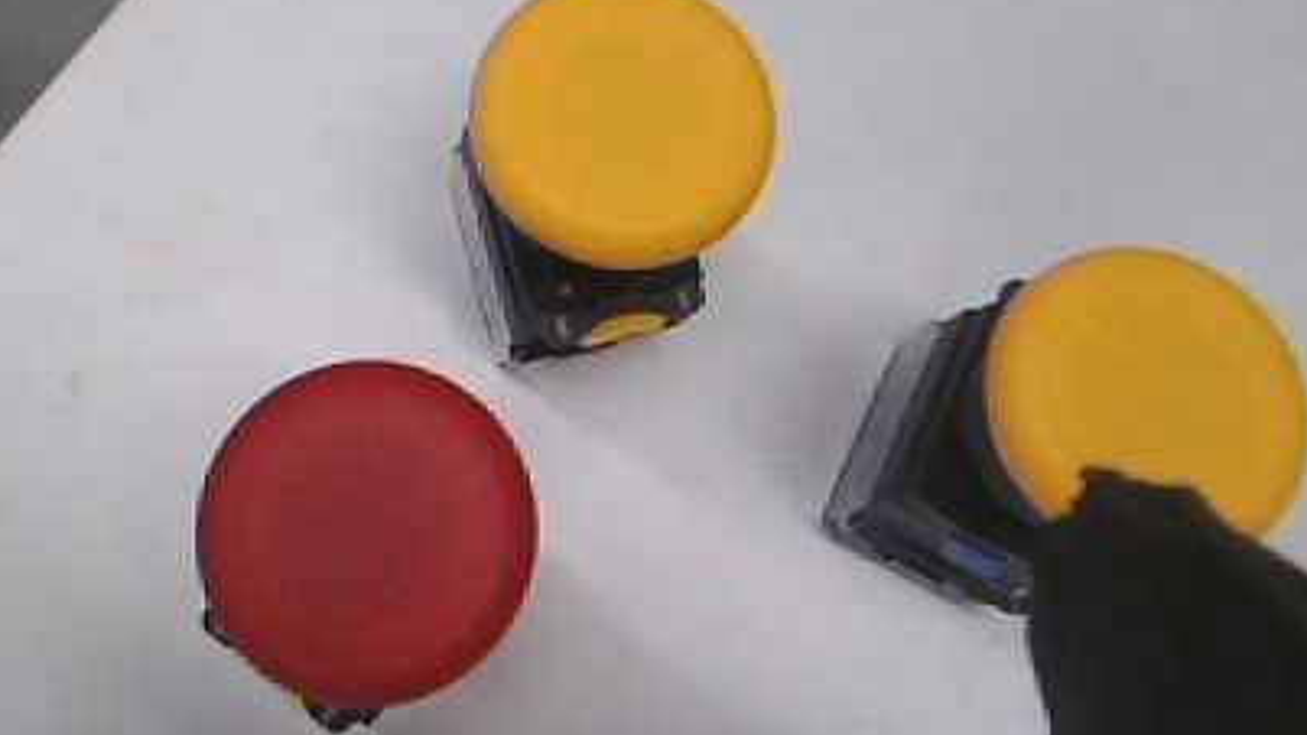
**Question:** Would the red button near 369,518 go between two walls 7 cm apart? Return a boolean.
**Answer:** True

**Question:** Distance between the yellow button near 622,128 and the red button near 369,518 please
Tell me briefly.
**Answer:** Just about 5.5 cm.

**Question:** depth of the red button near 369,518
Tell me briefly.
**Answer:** Roughly 17.8 cm.

